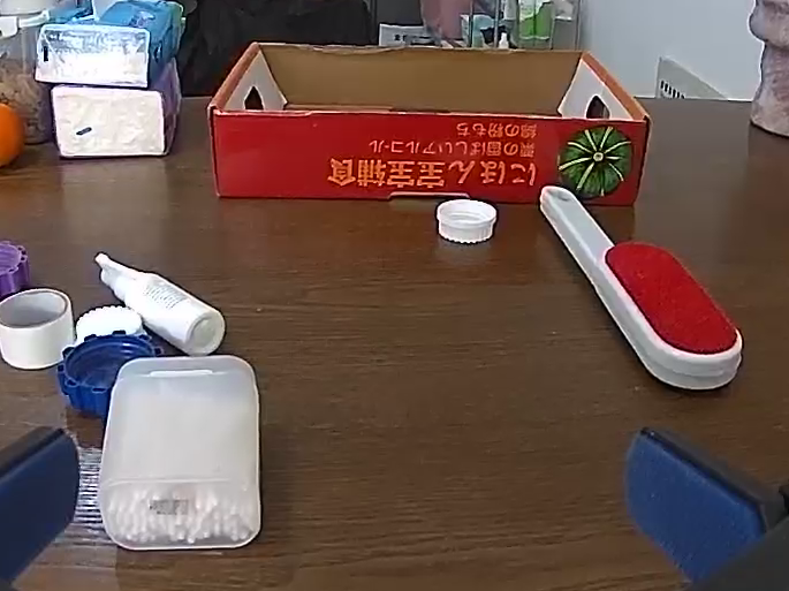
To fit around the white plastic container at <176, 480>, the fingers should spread 6.3 cm.
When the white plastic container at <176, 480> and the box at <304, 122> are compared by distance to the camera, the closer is the white plastic container.
